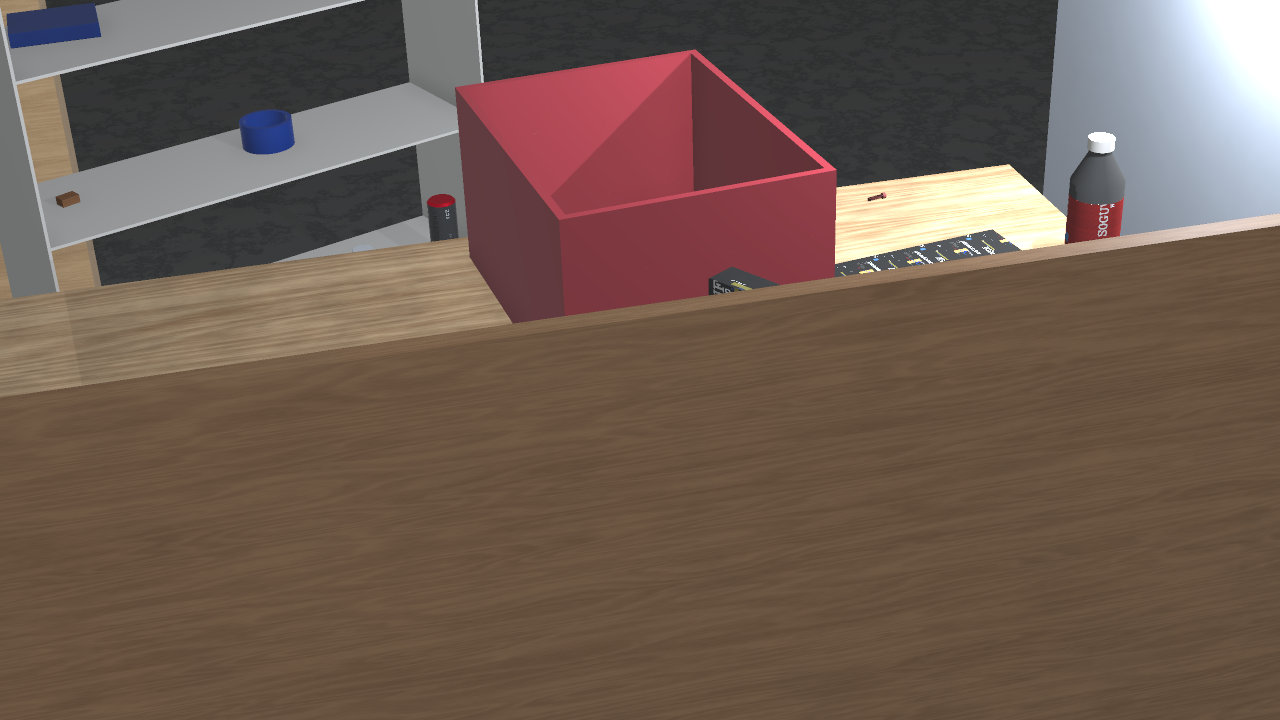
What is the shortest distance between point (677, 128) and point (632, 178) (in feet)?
0.27

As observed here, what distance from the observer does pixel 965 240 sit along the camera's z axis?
86.99 inches

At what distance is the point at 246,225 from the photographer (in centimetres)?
432.8

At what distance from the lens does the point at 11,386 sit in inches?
79.23

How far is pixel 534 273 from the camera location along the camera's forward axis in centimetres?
195.7

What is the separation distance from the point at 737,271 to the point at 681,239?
0.08 meters

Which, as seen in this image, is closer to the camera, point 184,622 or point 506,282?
point 184,622

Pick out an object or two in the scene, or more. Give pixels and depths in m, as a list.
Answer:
- bottle [1095, 193]: 2.080 m

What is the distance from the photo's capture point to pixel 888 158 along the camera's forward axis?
454.7cm

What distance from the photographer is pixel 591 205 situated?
227.0cm

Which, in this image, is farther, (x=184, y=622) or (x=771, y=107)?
(x=771, y=107)

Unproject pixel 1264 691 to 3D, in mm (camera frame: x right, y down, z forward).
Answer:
(564, 299, 1670)

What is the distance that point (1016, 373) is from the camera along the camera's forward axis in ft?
4.71

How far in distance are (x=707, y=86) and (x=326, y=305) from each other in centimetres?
51.7

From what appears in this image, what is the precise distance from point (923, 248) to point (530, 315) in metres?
0.50

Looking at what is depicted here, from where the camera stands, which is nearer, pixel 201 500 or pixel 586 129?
pixel 201 500

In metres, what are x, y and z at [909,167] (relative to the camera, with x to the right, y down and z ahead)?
(0.655, -0.468, 4.494)

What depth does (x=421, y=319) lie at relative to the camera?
6.946 feet
